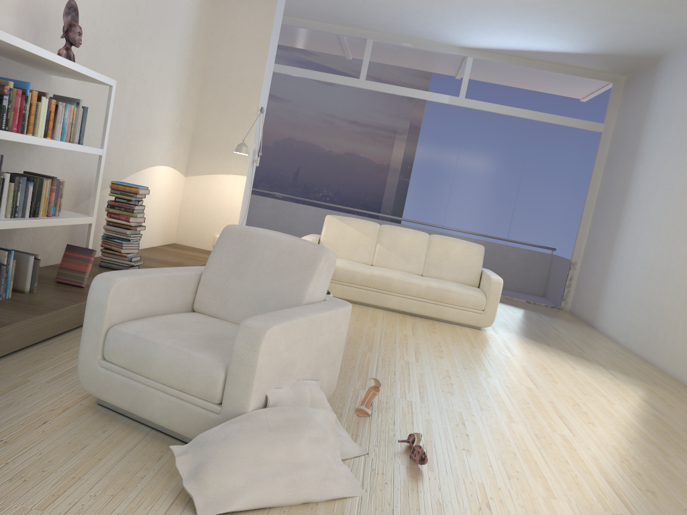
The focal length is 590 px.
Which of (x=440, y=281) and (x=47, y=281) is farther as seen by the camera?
(x=440, y=281)

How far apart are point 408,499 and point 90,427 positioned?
51.2 inches

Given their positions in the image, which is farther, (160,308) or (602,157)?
(602,157)

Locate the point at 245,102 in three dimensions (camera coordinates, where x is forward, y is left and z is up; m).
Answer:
(6.73, 1.10, 1.76)

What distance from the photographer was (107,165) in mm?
5025

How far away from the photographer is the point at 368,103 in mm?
15189

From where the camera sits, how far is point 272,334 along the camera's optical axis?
7.52 feet

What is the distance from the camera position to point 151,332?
2.53m

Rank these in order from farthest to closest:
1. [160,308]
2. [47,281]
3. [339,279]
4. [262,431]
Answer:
[339,279] → [47,281] → [160,308] → [262,431]

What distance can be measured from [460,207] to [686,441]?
5.76 m

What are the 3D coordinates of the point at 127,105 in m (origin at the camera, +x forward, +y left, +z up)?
(5.15, 1.87, 1.32)

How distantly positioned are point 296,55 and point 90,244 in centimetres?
1126

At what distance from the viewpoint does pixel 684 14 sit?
6.11 meters

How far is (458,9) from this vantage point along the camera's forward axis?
7274 millimetres

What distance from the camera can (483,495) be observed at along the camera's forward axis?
2.48 metres

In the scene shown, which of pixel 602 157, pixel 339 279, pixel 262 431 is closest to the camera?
pixel 262 431

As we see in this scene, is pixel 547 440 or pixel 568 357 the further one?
pixel 568 357

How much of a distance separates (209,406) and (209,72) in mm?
5242

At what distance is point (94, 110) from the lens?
4641mm

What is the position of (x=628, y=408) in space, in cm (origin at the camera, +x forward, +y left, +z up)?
(429, -206, -109)

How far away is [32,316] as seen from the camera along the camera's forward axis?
3155 mm

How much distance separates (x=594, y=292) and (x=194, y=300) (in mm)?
6673

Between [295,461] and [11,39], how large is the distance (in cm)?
243
